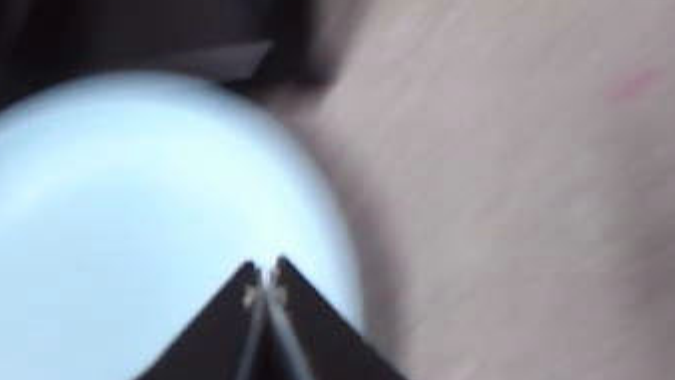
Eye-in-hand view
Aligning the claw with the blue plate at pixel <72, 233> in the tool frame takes 7.4 cm left and 9.6 cm down.
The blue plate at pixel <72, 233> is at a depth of 34.4 cm.
